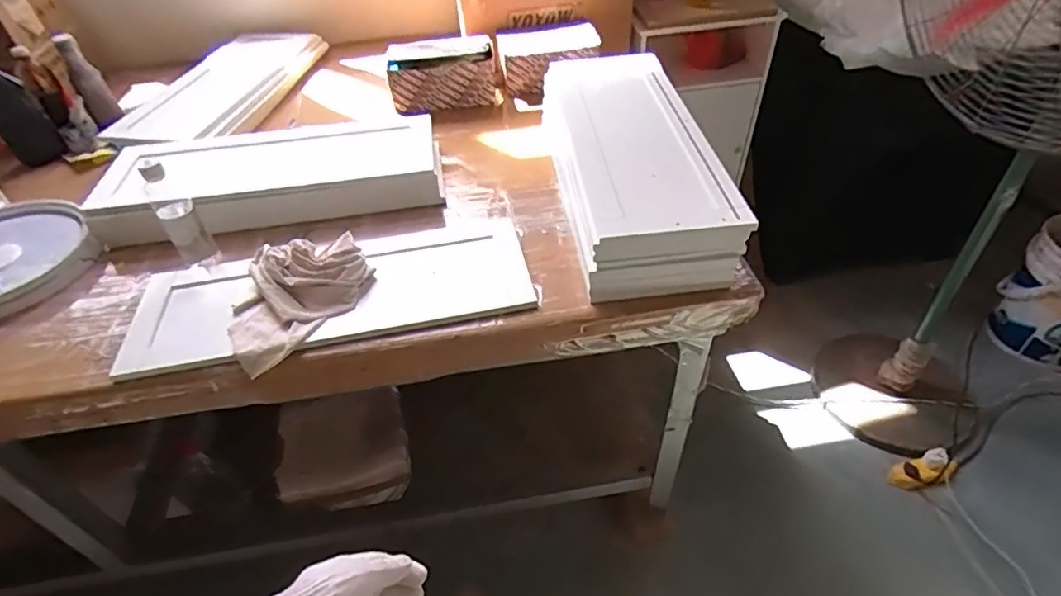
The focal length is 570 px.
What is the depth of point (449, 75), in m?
1.233
